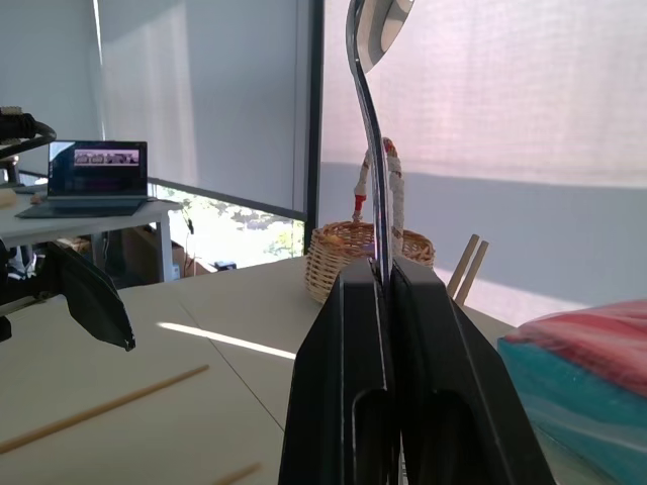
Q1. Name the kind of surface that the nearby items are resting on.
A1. They are resting on a light-colored tabletop.

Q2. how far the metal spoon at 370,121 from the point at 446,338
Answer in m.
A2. Approximately 0.060 m.

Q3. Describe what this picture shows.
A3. A black robot gripper holds a shiny metal utensil upright over a light-colored table with a wicker basket, wooden sticks and folded pink and teal material, while a laptop sits open in the background.

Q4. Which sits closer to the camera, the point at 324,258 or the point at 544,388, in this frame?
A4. The point at 544,388 is closest.

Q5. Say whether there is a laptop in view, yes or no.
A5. Yes, an open laptop is in view on the left.

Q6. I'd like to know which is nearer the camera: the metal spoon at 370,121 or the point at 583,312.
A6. The nearer one is the metal spoon at 370,121.

